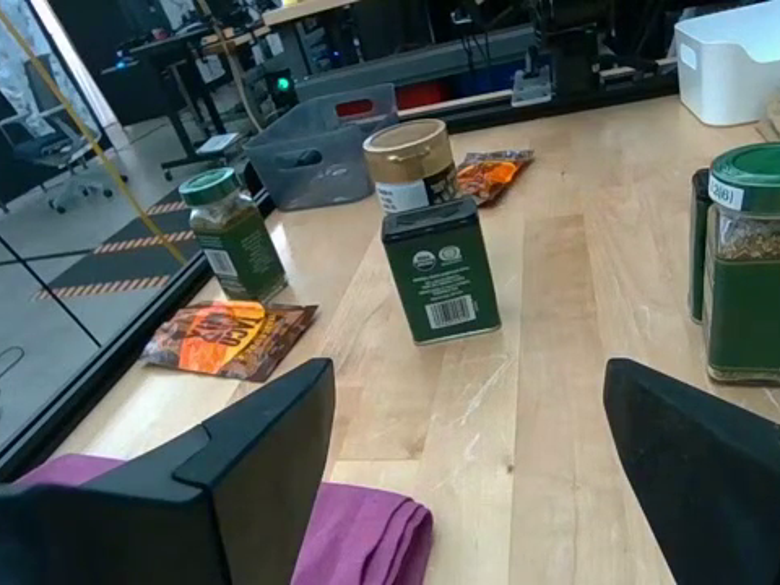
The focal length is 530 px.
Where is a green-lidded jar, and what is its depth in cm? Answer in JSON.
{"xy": [228, 226], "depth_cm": 40.6}
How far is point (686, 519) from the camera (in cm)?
7.9
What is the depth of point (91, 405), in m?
0.38
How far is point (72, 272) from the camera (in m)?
3.19
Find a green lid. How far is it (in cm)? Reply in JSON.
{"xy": [774, 179], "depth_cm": 20.2}
